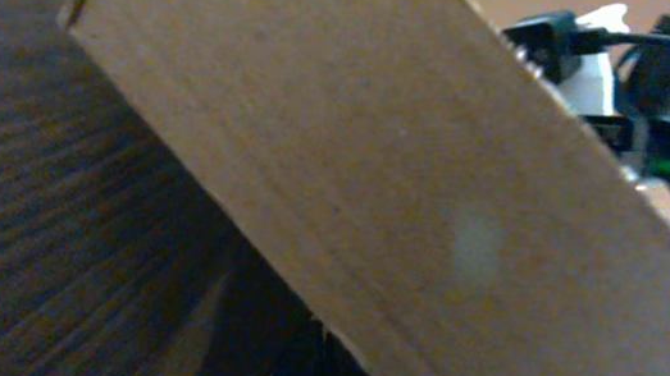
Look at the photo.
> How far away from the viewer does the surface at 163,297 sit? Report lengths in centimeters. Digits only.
9.2
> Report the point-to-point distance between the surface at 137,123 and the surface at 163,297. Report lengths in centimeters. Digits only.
3.8
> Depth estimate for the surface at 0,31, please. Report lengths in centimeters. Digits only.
6.0
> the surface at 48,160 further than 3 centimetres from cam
Yep
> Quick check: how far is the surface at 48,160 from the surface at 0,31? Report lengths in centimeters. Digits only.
2.0
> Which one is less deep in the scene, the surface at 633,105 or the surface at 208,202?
surface at 208,202
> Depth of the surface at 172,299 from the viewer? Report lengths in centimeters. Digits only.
9.4
